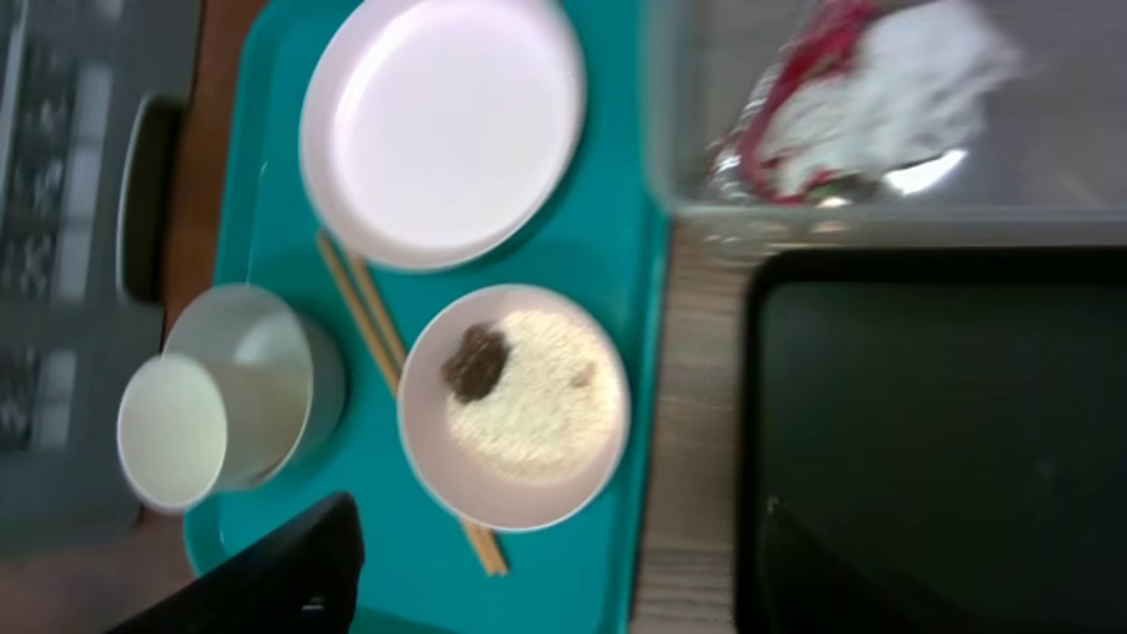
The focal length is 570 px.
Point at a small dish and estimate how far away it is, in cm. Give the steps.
Position in the image: (506, 504)
Opposite edges: (514, 286), (514, 530)
Apparent size = 530 - 286 = 244 px
Physical size ≈ 12.2 cm
Depth = focal length × physical size / apparent size = 570 × 12.2 / 244 = 28.5 cm
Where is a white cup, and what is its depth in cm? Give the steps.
Position in the image: (213, 414)
Opposite edges: (119, 424), (289, 450)
Apparent size = √((289 - 119)² + (450 - 424)²) = 172 px
Physical size ≈ 8.9 cm
Depth = focal length × physical size / apparent size = 570 × 8.9 / 172 = 29.5 cm
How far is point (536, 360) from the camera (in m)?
0.310
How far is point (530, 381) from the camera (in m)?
0.310
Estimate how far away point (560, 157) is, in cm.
32.3
